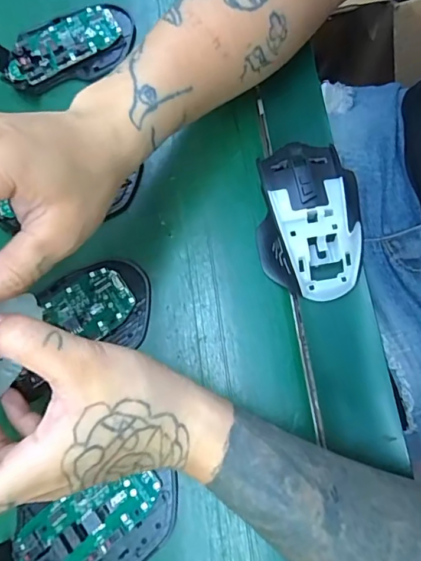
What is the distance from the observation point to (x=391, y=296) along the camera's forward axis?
1.499 ft

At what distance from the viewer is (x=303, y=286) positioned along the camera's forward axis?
318mm

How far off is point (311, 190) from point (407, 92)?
1.013 ft

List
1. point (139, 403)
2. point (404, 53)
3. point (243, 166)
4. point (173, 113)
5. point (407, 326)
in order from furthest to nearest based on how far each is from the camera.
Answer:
point (404, 53), point (407, 326), point (243, 166), point (173, 113), point (139, 403)

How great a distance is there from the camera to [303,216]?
30.7cm

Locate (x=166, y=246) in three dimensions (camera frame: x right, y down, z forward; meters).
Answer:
(-0.032, -0.026, 0.348)

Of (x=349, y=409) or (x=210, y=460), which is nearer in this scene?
(x=210, y=460)

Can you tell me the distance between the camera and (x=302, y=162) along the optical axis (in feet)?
1.09

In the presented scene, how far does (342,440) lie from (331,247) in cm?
12.9

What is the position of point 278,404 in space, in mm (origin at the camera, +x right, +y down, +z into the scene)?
(47, 84, 312)

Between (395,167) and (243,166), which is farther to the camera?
(395,167)

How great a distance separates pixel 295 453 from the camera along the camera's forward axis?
0.24 meters

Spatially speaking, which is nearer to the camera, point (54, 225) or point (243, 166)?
point (54, 225)

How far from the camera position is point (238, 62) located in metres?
0.30

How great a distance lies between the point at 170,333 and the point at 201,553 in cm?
13.8

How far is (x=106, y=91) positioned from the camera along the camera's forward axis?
0.27m

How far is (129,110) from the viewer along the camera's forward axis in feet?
0.87

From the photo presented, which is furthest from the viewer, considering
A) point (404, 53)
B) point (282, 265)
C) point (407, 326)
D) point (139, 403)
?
point (404, 53)

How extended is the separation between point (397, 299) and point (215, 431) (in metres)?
0.29

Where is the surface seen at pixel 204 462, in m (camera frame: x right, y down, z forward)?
(-0.003, 0.091, 0.235)

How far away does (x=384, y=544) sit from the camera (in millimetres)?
222

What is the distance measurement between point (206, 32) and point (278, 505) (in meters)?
0.28

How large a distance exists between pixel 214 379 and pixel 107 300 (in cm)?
9.4
